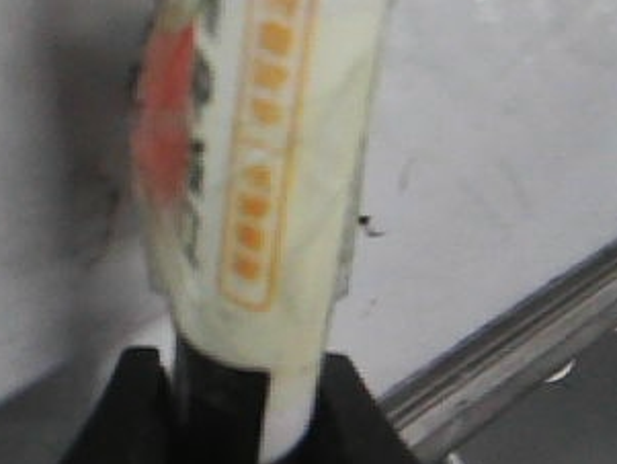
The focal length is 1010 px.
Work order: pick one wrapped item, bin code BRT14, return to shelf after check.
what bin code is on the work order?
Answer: The bin code is BRT14.
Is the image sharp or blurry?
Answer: It's blurry, and the printing on the held item is too smeared to read.
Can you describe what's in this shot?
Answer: A black gripper is holding a pale cream-and-white packaged item with orange and red printing, above a light surface with a metallic-looking edge strip.
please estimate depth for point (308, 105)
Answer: 3.1 in, roughly.
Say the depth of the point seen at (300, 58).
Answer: 3.0 in.
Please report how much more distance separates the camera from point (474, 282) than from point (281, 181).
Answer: 4.3 in farther.
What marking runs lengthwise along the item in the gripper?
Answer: An orange rounded outline with a row of orange characters or symbols inside it.
